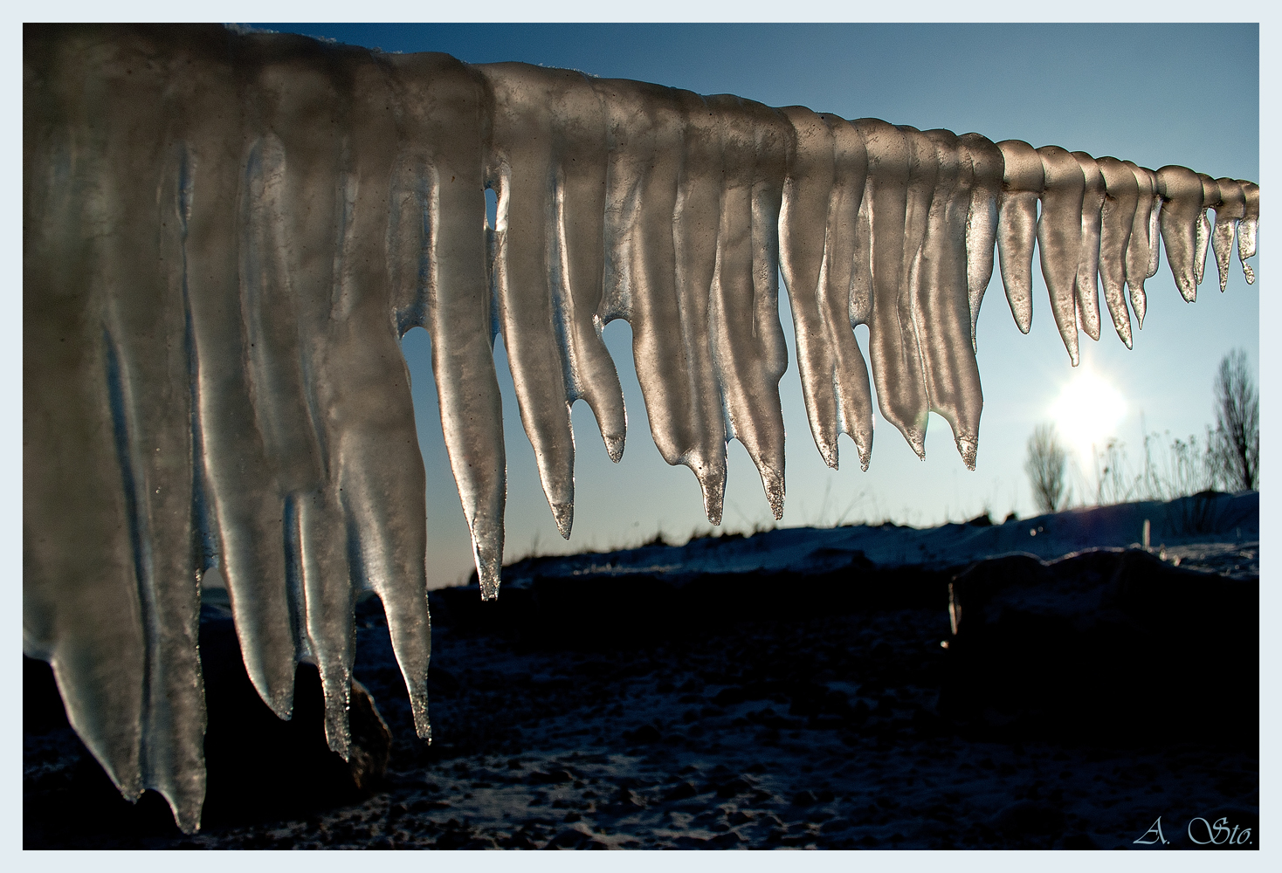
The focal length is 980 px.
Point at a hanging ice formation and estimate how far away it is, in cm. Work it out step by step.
Position in the image: (382, 233)
Edges: (24, 413), (1252, 189)
Apparent size = √((1252 − 24)² + (413 − 189)²) = 1248 px
True size ≈ 70.0 cm
Distance from the camera = focal length × true size ÷ apparent size = 980 × 70.0 ÷ 1248 = 55.0 cm
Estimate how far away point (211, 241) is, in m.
0.535
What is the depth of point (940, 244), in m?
0.651
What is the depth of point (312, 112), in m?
0.538
